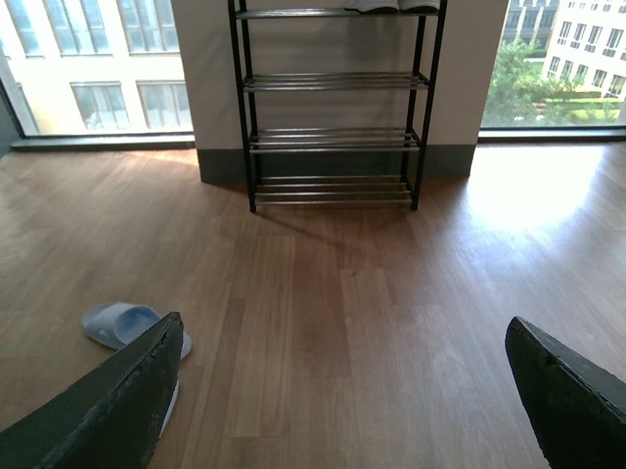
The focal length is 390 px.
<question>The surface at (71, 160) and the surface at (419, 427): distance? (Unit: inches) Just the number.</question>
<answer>61.1</answer>
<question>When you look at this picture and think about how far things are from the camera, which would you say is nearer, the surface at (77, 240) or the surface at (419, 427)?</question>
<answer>surface at (419, 427)</answer>
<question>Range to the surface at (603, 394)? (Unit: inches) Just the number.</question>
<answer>2.8</answer>
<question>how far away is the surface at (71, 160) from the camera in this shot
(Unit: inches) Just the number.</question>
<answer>59.4</answer>
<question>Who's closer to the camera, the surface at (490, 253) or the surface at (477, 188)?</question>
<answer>surface at (490, 253)</answer>
